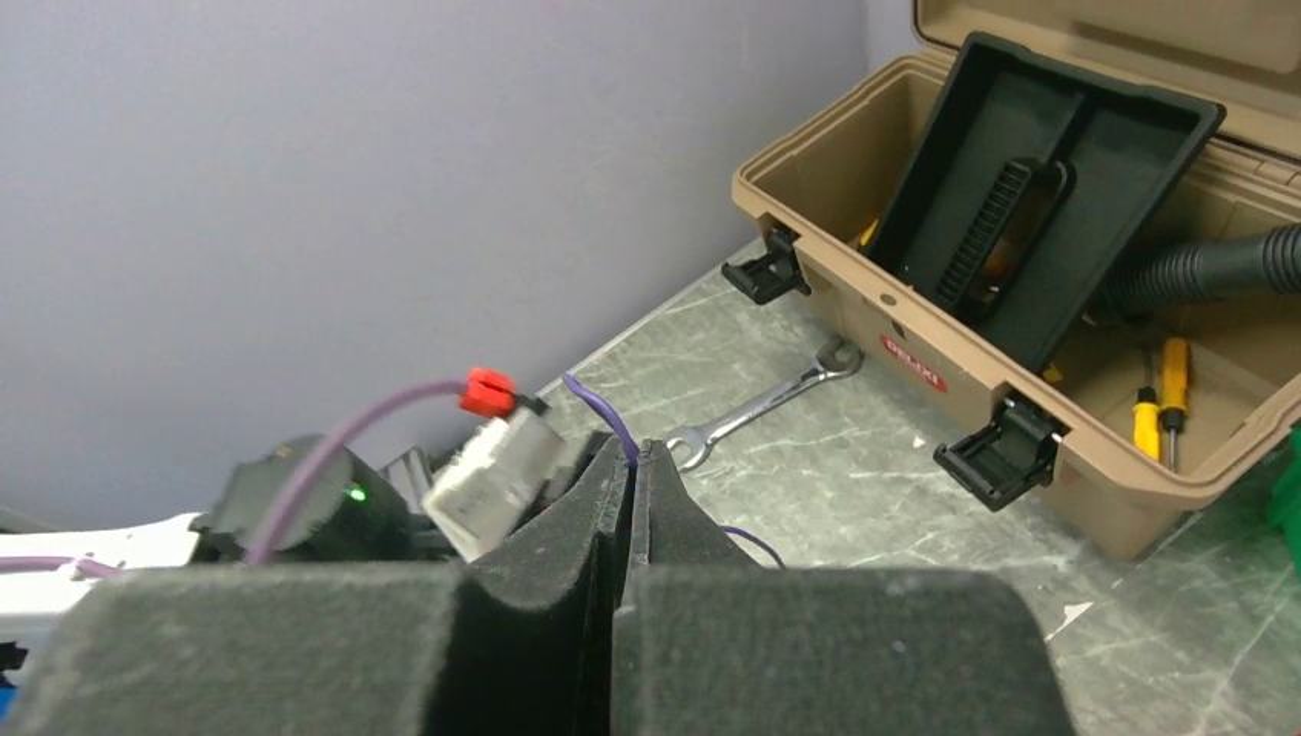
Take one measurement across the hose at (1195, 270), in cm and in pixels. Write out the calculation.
Physical size: about 4.1 cm
Edge pixels: (1191, 243), (1200, 301)
Apparent size = sqrt((1200 - 1191)^2 + (301 - 243)^2) = 59 px
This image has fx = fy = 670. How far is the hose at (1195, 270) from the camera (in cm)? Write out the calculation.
Depth = focal length * physical size / apparent size = 670 * 4.1 / 59 = 46.6 cm
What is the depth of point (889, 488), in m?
0.590
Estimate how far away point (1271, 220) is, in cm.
44.3
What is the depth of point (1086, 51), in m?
0.535
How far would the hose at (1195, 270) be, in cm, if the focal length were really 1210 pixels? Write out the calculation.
Depth = focal length * physical size / apparent size = 1210 * 4.1 / 59 = 84.1 cm
